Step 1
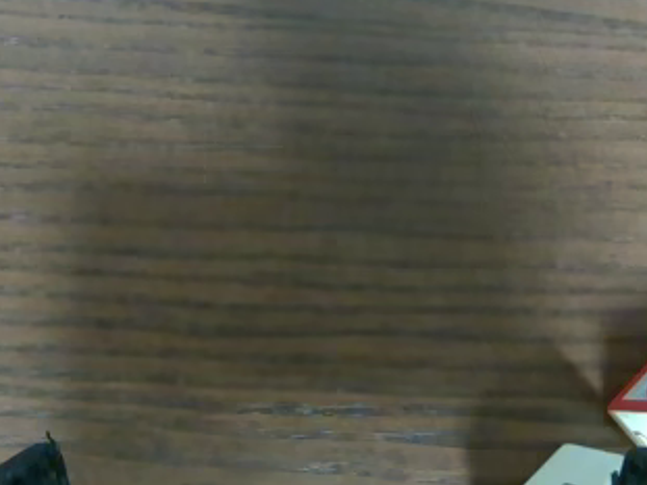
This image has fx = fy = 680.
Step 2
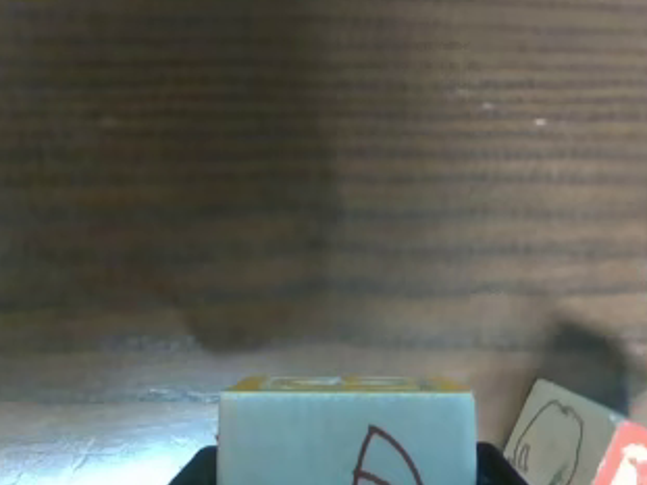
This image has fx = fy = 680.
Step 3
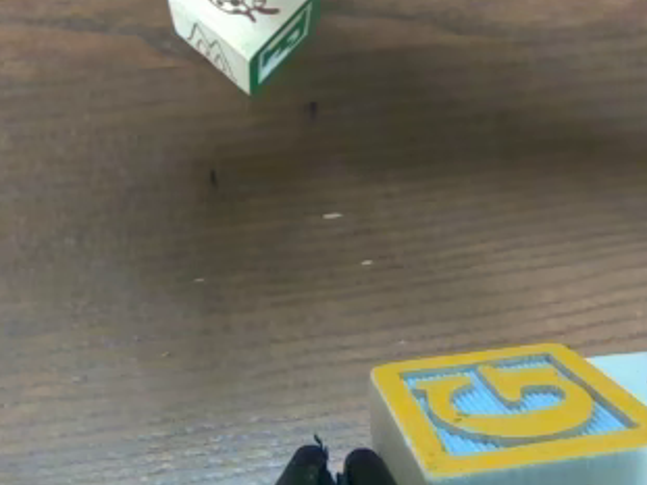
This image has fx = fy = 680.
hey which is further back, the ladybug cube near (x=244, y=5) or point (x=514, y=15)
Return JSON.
{"estimate": "point (x=514, y=15)"}
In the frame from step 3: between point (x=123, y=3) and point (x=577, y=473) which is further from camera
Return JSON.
{"estimate": "point (x=123, y=3)"}
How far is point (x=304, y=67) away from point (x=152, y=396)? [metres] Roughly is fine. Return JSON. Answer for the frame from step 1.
{"estimate_m": 0.09}
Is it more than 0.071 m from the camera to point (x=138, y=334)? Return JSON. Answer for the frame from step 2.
{"estimate": true}
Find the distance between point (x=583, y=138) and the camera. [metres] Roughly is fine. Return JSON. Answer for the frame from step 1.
{"estimate_m": 0.17}
